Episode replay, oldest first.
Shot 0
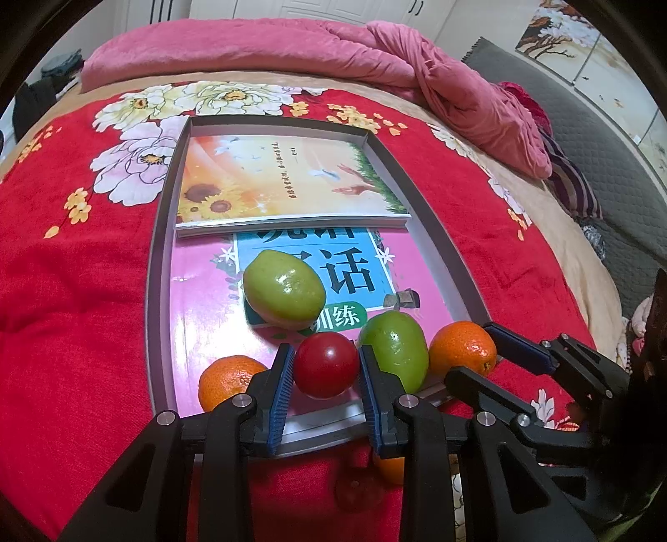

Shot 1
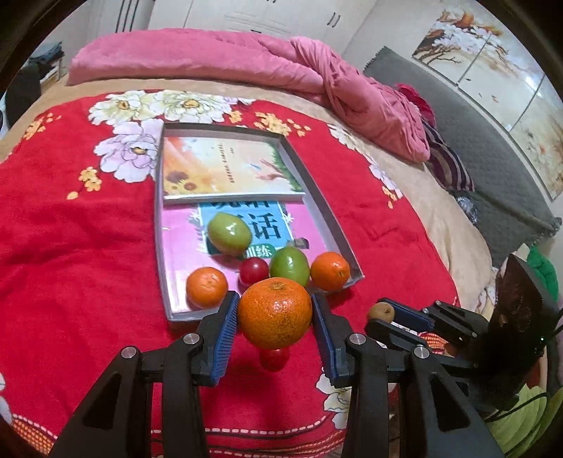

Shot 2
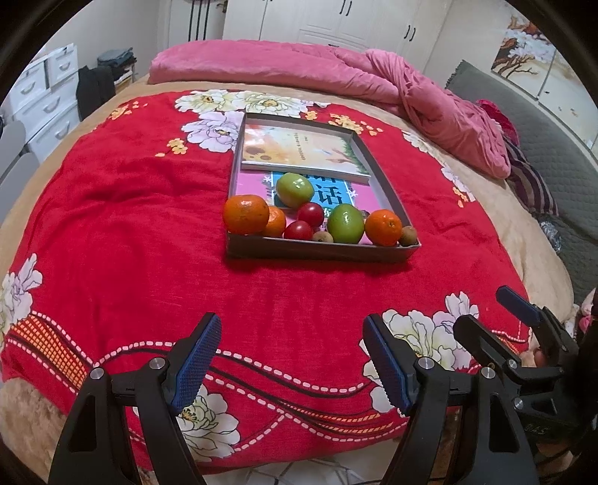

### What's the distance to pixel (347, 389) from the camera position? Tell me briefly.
7.1 inches from the camera.

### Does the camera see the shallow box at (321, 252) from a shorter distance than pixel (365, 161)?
yes

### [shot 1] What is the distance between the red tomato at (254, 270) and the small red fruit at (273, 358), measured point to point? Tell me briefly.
Just about 3.5 inches.

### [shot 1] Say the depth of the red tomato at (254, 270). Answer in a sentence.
It's about 8.2 inches away.

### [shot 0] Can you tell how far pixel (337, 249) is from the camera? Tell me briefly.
Depth: 7.9 inches.

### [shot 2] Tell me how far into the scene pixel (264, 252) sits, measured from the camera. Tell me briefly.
Roughly 8.9 inches.

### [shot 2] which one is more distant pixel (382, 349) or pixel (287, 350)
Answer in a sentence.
I'd go with pixel (287, 350).

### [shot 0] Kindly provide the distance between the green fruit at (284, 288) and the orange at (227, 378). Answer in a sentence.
The distance is about 2.1 inches.

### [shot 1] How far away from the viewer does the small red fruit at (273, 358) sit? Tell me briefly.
Approximately 7.3 inches.

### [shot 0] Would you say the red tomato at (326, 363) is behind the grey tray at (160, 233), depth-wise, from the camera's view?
no

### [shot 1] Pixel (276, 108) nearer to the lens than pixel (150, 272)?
no

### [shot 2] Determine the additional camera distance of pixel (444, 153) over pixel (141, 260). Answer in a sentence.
Pixel (444, 153) is farther by 15.9 inches.

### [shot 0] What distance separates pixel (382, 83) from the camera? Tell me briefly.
Roughly 21.6 inches from the viewpoint.

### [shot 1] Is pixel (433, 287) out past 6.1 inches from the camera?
yes

